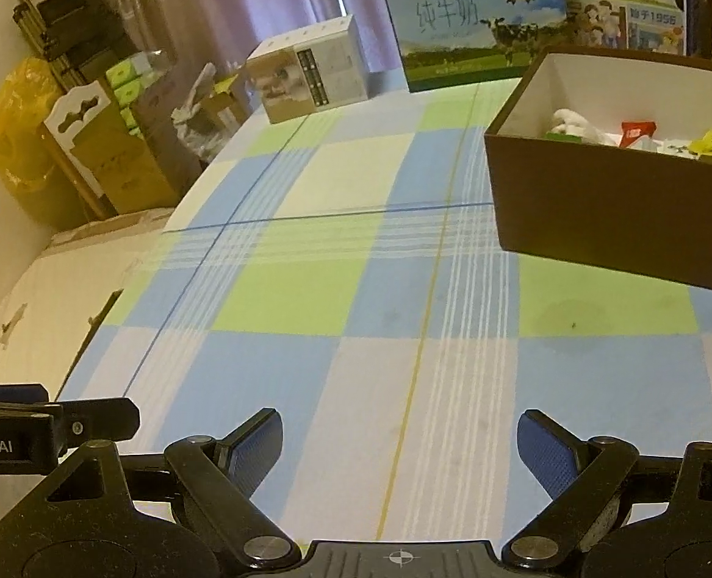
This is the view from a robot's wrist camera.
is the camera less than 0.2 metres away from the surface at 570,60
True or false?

false

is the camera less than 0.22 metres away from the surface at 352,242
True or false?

false

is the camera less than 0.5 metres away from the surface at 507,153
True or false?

true

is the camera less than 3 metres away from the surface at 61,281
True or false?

true

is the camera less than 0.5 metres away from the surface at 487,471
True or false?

true

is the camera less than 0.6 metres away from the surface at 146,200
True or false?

false

